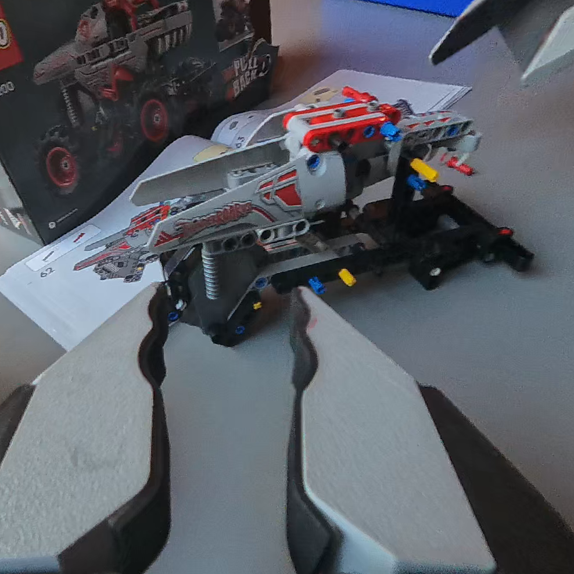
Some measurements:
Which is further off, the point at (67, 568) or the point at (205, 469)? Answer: The more distant is the point at (205, 469).
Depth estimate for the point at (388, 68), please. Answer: Estimated at 492 millimetres.
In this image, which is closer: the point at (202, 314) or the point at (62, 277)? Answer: Looks like the point at (202, 314).
